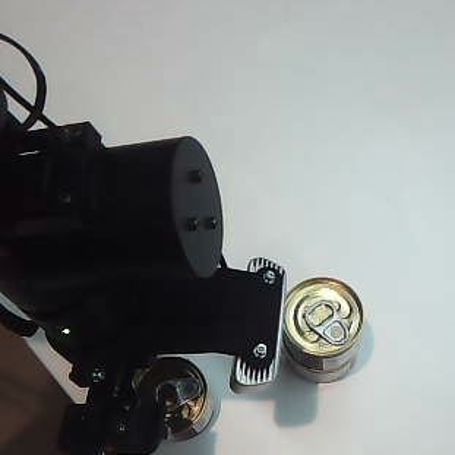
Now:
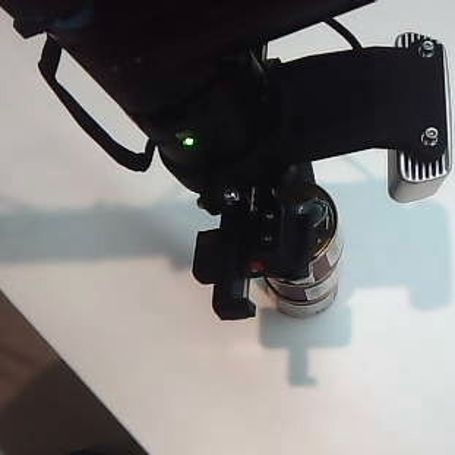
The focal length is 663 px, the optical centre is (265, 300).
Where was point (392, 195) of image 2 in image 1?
moved
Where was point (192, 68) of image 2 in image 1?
moved
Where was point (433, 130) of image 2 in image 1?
moved
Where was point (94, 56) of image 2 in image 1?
moved
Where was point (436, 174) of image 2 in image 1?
moved
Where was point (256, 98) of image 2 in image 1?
moved
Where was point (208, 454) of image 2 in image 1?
out of view
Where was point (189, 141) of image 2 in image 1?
moved
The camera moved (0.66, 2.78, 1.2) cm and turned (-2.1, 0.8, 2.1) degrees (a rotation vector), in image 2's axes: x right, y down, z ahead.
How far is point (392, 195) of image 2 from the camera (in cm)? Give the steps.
Same point in image 1: it moved, so can't triangulate
Depth: about 29.7 cm
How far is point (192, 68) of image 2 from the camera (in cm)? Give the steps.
Same point in image 1: it moved, so can't triangulate
Depth: about 23.8 cm
